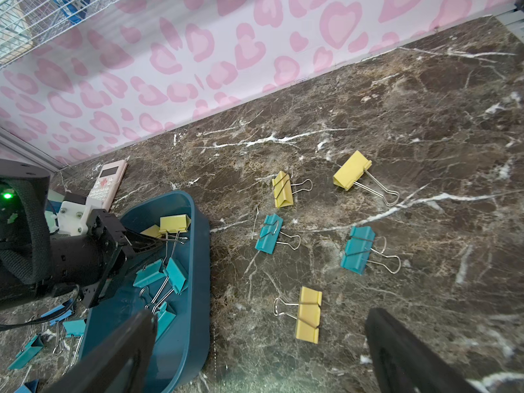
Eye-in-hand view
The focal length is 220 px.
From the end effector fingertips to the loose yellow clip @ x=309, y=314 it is 0.180 m.
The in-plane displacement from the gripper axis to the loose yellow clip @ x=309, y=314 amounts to 0.057 m right and 0.134 m down.
